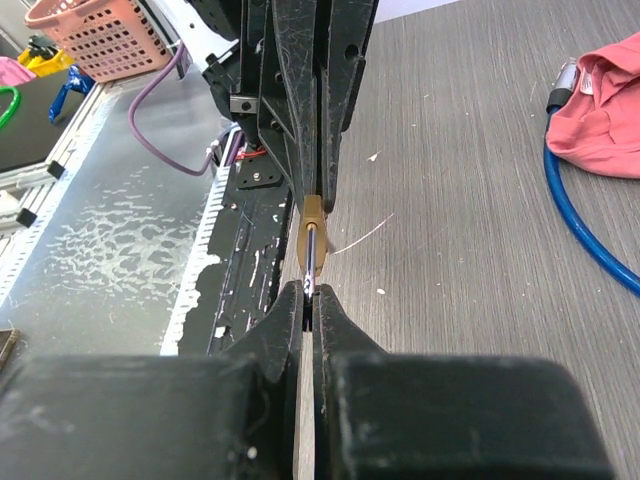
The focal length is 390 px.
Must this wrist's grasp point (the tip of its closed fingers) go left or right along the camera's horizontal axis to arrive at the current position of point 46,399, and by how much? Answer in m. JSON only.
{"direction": "left", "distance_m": 0.020}

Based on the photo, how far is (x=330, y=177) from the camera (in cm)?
19.7

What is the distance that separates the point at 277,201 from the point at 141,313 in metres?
0.223

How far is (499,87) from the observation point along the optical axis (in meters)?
0.493

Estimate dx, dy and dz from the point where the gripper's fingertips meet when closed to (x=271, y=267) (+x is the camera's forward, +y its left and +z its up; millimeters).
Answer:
(313, 49, -9)

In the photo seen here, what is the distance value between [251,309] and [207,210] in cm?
18.3

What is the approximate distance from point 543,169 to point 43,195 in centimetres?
82.9

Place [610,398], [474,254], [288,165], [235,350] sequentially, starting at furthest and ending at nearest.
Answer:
1. [474,254]
2. [610,398]
3. [288,165]
4. [235,350]

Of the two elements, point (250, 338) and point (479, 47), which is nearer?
point (250, 338)

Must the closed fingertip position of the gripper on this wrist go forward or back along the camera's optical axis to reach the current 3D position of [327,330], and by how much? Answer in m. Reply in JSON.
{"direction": "back", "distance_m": 0.053}

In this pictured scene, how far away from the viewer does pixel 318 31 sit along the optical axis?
195 millimetres

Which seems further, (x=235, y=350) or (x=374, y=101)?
(x=374, y=101)

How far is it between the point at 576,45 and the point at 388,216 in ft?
1.082

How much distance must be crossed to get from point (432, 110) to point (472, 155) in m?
0.099

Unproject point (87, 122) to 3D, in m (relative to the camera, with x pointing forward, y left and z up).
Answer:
(0.848, 0.495, 0.266)

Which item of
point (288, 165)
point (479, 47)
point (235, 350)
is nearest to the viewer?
point (235, 350)

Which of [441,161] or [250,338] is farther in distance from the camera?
[441,161]

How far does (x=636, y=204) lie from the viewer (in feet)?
1.171

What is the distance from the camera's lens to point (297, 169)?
8.16 inches

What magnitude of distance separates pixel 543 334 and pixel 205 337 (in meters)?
0.335

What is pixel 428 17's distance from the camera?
629 millimetres

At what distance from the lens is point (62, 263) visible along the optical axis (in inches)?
23.72

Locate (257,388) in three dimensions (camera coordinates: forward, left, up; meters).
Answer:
(0.046, 0.007, -0.017)

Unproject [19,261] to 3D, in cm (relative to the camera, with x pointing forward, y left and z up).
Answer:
(64.8, 49.3, -2.8)

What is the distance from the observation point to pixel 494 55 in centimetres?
52.8

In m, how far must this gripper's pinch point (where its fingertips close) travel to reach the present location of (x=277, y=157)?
0.109

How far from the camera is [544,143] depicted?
16.39 inches
